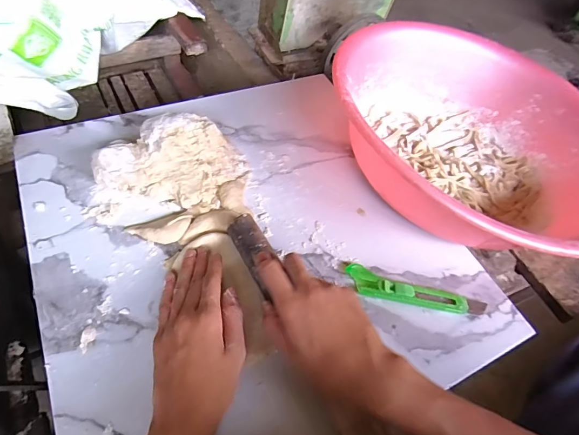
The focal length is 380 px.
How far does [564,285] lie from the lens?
52.2cm

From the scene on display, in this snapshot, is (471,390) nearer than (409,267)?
No

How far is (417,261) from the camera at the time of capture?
0.49 metres

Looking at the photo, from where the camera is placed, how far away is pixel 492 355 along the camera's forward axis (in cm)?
44.5

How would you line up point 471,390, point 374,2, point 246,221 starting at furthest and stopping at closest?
point 471,390, point 374,2, point 246,221

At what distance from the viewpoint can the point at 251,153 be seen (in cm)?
53.1

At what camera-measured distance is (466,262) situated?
503 millimetres

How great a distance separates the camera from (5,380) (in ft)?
1.63

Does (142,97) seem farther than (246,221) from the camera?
Yes

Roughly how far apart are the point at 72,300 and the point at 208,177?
0.20 m

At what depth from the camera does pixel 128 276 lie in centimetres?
40.4

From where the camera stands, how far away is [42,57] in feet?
2.57

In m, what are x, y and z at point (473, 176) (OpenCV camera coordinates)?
(0.276, -0.063, 0.583)

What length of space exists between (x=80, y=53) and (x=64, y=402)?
746mm

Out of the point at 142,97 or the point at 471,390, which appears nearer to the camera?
the point at 142,97

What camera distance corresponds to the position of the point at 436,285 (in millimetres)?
475

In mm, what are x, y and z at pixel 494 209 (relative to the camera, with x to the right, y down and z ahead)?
(285, -13, 543)

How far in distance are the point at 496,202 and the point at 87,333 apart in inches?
21.96

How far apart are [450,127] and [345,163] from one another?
0.24 m

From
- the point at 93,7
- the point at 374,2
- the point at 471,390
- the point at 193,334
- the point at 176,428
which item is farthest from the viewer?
the point at 471,390

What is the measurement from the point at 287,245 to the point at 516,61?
50.7 cm

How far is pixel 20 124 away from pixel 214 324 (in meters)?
0.84

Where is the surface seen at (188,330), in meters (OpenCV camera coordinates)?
(-0.091, 0.100, 0.335)
